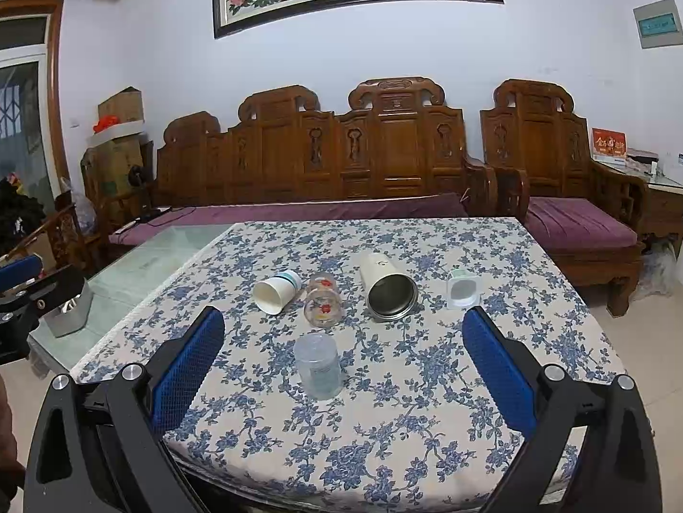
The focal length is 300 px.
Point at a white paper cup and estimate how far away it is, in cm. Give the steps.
Location: (276, 285)
Edge pixels: (268, 278), (288, 305)
Size in the image = sqrt((288 - 268)**2 + (305 - 278)**2) = 34 px
Real size ~ 6.2 cm
Distance = focal length * real size / size in the image = 300 * 6.2 / 34 = 54.7 cm
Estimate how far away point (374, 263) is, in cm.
54.1
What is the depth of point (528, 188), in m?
0.884
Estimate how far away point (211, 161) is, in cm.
179.9
